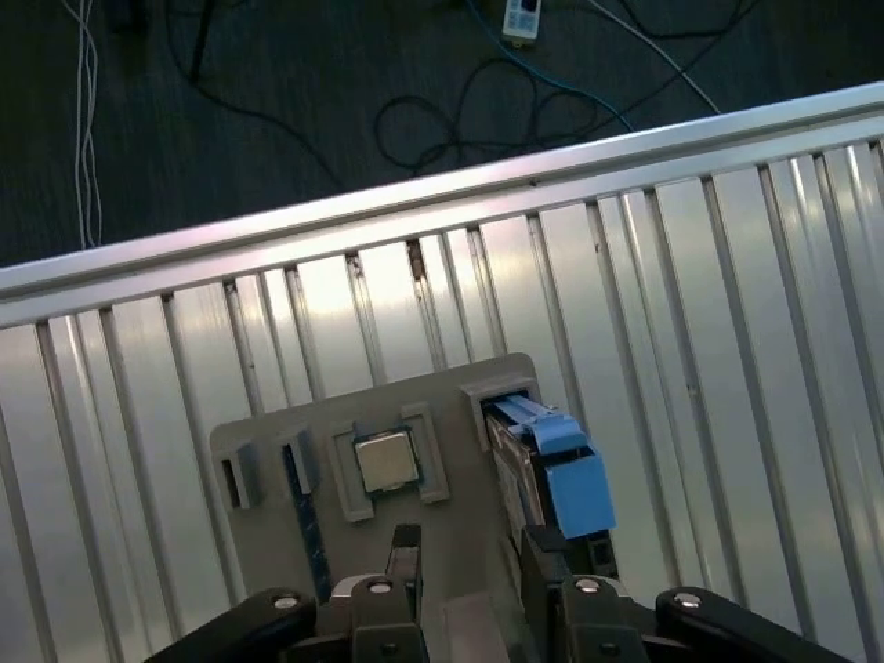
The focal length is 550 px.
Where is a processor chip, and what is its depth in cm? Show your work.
Pixel: (386, 459)
Opposite edges: (359, 468), (415, 454)
Apparent size = √((415 − 359)² + (468 − 454)²) = 58 px
Actual size ≈ 3.5 cm
Depth = focal length × actual size ÷ apparent size = 550 × 3.5 ÷ 58 = 33.2 cm
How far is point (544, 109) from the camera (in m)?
1.20
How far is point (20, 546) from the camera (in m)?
0.34
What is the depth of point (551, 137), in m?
1.20
